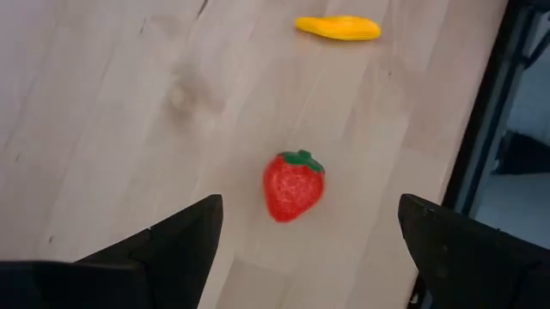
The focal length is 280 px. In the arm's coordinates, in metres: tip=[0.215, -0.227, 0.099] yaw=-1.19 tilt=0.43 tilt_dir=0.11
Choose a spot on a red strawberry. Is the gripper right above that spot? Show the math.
Red strawberry: pixel (295, 172)
Spot straight below the gripper: (281, 195)
Offset right in the image ≈ 0.009 m
Offset up in the image ≈ 0.014 m
Image right, in the arm's axes = (cos(yaw), sin(yaw)) = (cos(-1.19), sin(-1.19)) = (0.372, -0.928)
Image up, in the arm's axes = (-sin(yaw), cos(yaw)) = (0.928, 0.372)
Move = offset right * image right + offset up * image up = 0.009 * (0.372, -0.928) + 0.014 * (0.928, 0.372) = (0.016, -0.003) m
Goal = tip + move = (0.215, -0.227) + (0.016, -0.003) = (0.231, -0.230) m
Length of the move = sqrt(0.016^2 + (-0.003)^2) = 0.016 m
Lined up (within 0.02 m)? 0.016 < 0.02, so yes
